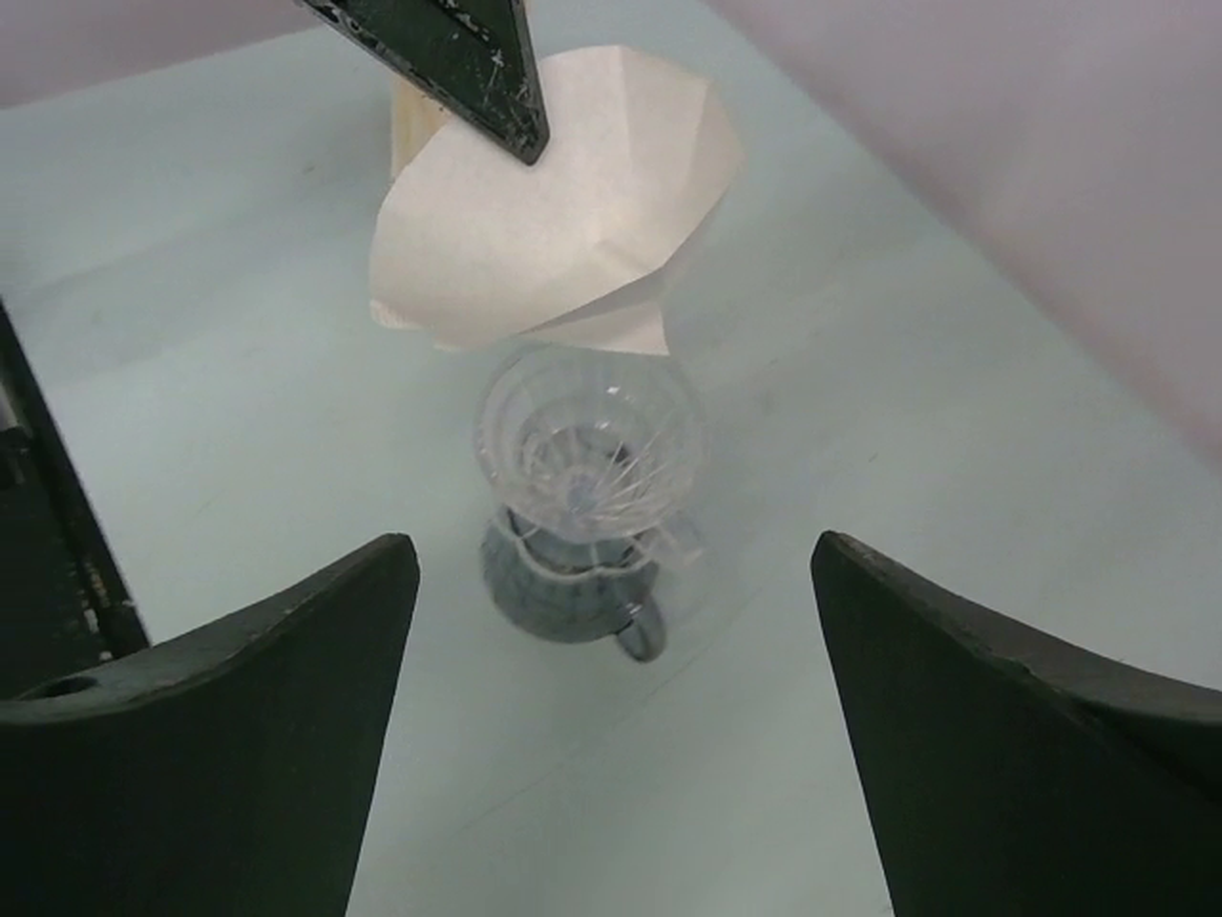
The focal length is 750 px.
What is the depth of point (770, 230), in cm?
64.4
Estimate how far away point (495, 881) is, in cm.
39.8
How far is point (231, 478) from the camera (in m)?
0.49
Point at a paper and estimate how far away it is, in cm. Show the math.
Location: (566, 249)
Edges: (501, 336), (618, 46)
Size in the image = sqrt((618 - 501)**2 + (336 - 46)**2) = 313 px
Physical size ~ 9.9 cm
Depth = focal length * physical size / size in the image = 750 * 9.9 / 313 = 23.7 cm
